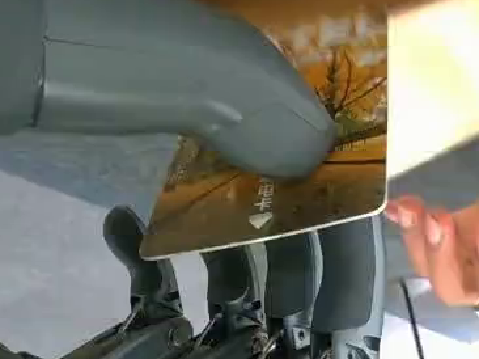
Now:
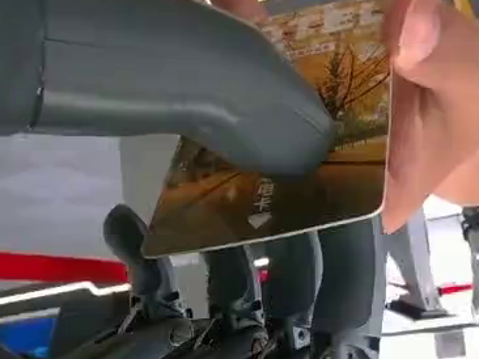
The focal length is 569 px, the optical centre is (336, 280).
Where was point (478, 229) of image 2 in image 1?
out of view
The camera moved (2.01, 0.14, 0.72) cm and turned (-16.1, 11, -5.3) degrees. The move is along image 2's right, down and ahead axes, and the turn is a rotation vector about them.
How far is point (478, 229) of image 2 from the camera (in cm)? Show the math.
In image 1: out of view, so can't triangulate
Estimated depth ≈ 194.8 cm
